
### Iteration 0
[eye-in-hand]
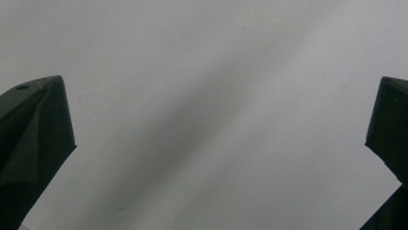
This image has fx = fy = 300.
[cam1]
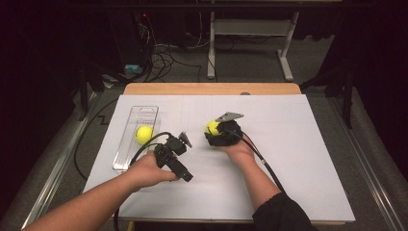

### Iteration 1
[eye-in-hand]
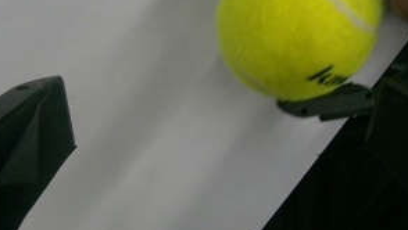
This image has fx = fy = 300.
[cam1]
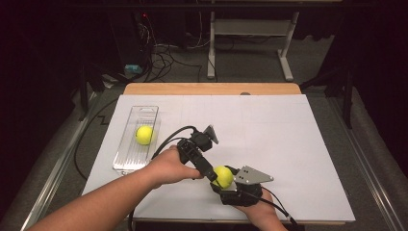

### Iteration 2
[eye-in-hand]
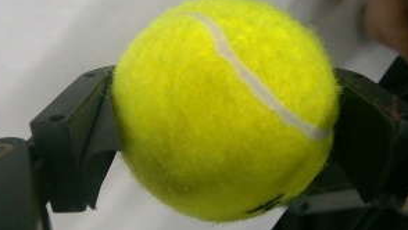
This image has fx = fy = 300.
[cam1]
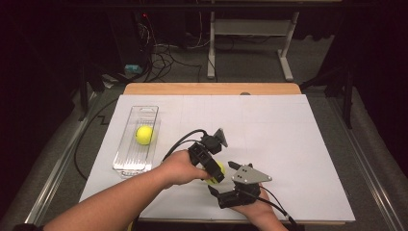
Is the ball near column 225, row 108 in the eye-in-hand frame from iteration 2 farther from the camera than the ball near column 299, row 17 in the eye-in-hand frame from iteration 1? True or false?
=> false
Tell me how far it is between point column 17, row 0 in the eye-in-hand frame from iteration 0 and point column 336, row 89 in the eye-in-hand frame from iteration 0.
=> 15.9cm
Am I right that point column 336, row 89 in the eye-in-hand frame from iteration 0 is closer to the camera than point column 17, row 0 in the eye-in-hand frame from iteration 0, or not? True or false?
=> false
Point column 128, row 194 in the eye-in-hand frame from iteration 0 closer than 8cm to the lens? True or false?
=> false
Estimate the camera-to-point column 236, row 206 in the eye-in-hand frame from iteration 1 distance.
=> 21.4cm
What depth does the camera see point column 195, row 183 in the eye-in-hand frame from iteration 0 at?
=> 15.7cm
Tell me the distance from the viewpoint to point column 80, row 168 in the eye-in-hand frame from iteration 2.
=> 7.7cm
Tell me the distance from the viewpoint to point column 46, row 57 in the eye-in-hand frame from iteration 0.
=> 13.5cm
